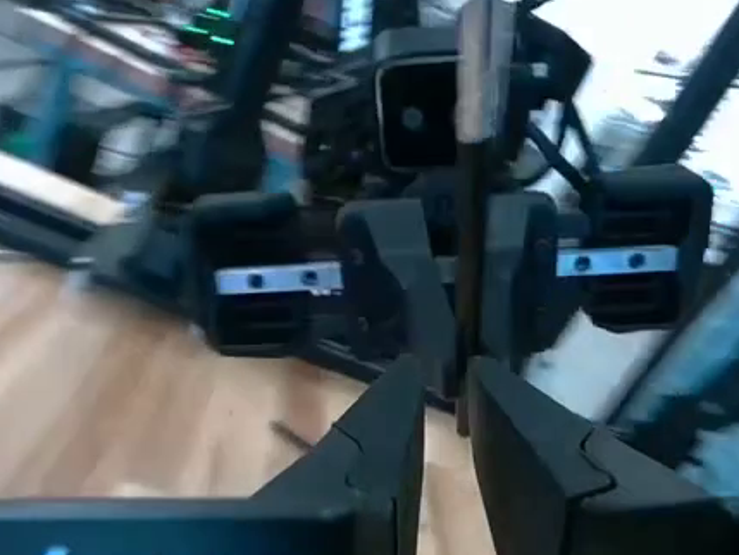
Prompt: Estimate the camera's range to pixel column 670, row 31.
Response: 329.1 cm.

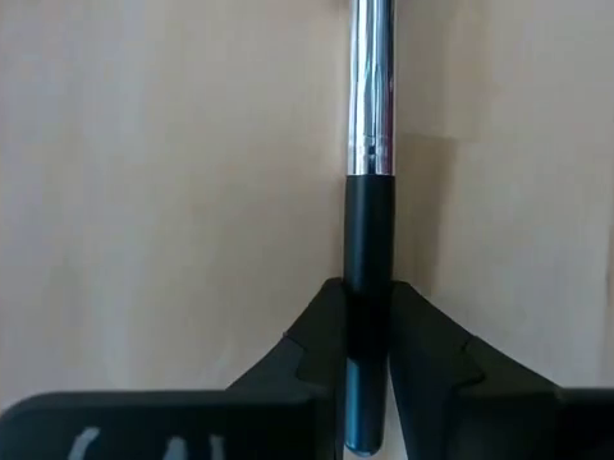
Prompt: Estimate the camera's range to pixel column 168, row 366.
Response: 10.6 cm.

